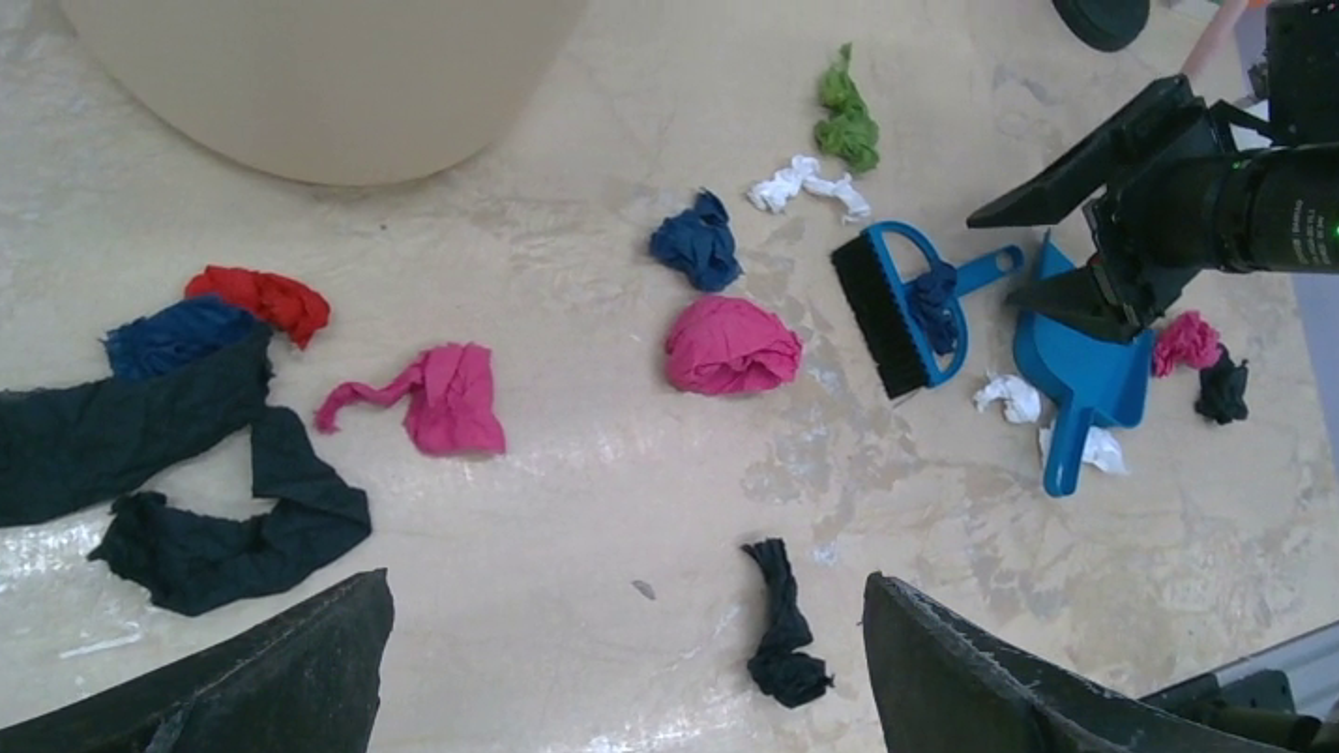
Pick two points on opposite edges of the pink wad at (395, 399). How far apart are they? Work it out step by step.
True size ≈ 7.1 cm
Edge pixels: (326, 399), (493, 399)
Size in the image = 493 − 326 = 167 px
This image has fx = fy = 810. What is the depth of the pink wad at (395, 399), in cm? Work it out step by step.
Depth = focal length × true size / size in the image = 810 × 7.1 / 167 = 34.4 cm
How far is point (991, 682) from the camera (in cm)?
9.1
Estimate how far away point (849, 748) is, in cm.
44.2
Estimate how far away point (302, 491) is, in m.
0.324
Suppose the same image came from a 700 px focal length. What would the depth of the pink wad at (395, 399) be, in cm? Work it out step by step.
Depth = focal length × true size / size in the image = 700 × 7.1 / 167 = 29.8 cm
